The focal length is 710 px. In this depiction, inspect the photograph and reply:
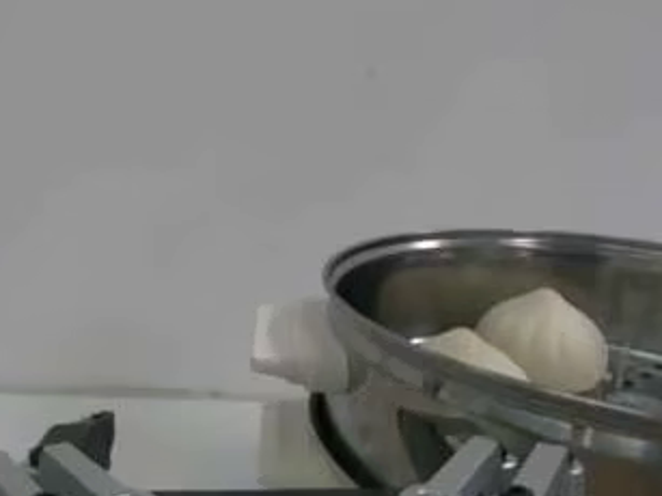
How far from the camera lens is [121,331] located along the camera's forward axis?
683 mm

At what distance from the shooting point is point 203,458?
1.942 feet

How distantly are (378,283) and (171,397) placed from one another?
343 mm

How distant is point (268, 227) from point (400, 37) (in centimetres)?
20.9

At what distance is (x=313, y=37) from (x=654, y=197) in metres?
0.360

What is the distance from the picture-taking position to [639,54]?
0.689 metres

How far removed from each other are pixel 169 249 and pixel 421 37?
0.302m

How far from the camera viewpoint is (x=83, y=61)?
619 millimetres

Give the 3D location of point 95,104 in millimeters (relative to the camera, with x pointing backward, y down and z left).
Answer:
(-629, -132, 217)

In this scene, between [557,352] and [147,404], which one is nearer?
[557,352]

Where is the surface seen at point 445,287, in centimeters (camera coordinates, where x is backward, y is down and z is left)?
(-46.8, 2.6, -7.0)

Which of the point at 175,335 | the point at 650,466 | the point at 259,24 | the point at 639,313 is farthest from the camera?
the point at 175,335

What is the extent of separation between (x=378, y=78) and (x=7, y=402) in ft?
1.539

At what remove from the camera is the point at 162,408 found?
0.670 metres

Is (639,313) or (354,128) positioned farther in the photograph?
(354,128)

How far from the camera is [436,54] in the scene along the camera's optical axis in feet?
2.174

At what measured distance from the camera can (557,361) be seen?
0.421m

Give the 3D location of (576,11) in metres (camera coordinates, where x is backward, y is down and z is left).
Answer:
(-0.671, -0.210, -0.215)

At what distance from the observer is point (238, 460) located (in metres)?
0.595

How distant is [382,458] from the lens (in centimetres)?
30.4

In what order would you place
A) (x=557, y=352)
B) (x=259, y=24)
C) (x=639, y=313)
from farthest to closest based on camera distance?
(x=259, y=24), (x=639, y=313), (x=557, y=352)

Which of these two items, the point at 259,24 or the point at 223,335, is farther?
the point at 223,335

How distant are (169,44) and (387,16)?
19.6 centimetres
